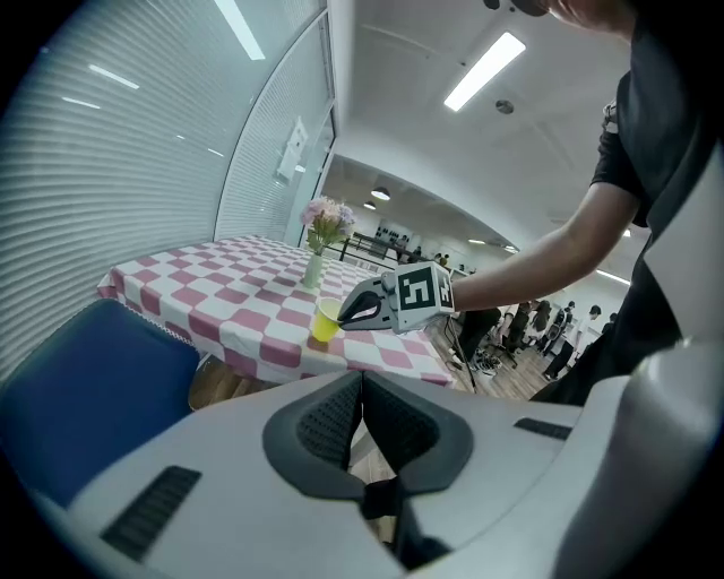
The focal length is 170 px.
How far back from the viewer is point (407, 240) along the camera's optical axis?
174.01 inches

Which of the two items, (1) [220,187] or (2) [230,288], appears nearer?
(2) [230,288]

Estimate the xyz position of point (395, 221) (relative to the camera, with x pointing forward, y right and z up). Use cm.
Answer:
(425.2, 84.7, 175.0)

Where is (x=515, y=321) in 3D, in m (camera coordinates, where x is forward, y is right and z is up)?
(2.304, 2.593, -0.584)

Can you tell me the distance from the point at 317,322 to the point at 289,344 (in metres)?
0.075

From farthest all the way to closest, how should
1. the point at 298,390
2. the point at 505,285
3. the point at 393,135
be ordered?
1. the point at 393,135
2. the point at 505,285
3. the point at 298,390

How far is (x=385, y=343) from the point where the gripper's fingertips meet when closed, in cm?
37.3

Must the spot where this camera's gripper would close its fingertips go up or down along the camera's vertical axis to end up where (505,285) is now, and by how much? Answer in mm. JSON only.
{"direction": "up", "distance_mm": 57}

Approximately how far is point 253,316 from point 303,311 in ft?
0.455

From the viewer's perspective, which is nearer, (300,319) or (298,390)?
(298,390)

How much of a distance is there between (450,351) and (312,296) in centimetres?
229.7

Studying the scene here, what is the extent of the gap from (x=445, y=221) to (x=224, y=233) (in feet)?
15.608

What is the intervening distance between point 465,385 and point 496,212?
3.598m

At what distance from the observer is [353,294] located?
315mm

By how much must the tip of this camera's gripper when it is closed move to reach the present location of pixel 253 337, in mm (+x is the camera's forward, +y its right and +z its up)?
(191, -227, -47)

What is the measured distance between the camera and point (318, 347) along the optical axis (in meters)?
0.353

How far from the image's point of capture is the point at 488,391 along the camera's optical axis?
1533 mm

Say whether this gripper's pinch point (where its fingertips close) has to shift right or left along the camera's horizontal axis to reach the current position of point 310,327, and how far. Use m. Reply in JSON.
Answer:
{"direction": "left", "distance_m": 0.140}

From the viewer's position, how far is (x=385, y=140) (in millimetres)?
2466

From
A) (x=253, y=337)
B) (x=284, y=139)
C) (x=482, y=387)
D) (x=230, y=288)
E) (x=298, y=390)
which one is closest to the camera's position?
(x=298, y=390)

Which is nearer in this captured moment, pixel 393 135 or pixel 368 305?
pixel 368 305

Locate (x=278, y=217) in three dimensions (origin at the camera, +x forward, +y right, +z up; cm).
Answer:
(149.7, -82.3, 68.5)

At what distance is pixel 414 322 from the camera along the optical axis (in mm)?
215

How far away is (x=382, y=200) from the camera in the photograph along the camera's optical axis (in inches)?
159.07

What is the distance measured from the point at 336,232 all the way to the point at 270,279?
293 millimetres

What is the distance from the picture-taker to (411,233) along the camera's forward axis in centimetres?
435.5

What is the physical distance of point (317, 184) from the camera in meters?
2.490
